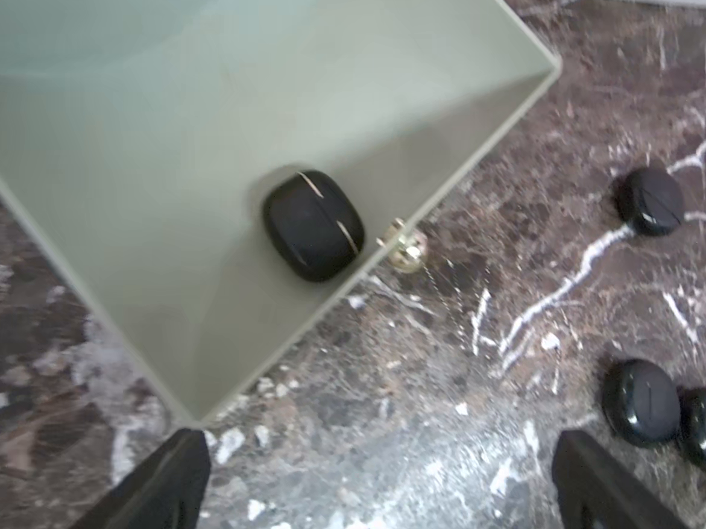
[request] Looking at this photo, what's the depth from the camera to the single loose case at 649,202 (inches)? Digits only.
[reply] 11
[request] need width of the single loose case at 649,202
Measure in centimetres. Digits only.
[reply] 5
